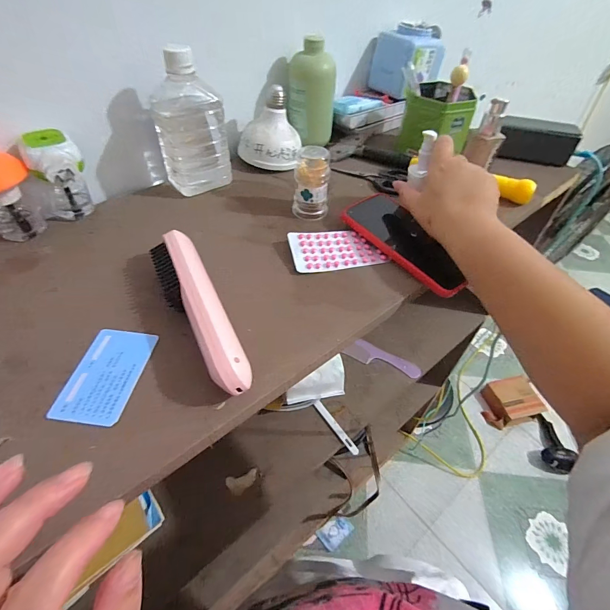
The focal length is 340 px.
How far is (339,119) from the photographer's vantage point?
0.568 meters

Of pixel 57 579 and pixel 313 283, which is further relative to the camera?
pixel 313 283

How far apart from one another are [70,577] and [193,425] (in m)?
0.126

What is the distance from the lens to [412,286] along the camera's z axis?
369mm

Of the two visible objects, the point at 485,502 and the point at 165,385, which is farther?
the point at 485,502

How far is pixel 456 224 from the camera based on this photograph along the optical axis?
34.8cm

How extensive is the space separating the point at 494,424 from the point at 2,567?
65.87 inches

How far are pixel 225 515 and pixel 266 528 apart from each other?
0.220 meters

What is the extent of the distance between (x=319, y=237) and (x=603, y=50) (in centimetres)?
198.3

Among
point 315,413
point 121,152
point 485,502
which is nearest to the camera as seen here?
point 121,152

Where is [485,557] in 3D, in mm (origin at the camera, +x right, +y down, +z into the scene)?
(624, 873, 1196)

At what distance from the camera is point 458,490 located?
130.7 centimetres

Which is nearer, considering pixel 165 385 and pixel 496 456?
pixel 165 385

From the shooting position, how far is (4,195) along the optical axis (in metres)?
0.353

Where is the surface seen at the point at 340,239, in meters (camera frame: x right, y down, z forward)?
(0.042, -0.079, 0.411)

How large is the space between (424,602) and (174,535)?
392 millimetres

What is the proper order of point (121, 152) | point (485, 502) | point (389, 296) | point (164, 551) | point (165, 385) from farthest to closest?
point (485, 502) → point (164, 551) → point (121, 152) → point (389, 296) → point (165, 385)

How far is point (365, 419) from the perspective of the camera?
651 millimetres

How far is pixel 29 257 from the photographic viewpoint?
368 mm

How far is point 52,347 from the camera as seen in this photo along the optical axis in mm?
302

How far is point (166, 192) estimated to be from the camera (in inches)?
18.99

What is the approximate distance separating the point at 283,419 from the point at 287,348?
347 millimetres

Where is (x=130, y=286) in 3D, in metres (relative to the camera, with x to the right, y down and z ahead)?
(-0.181, -0.019, 0.357)
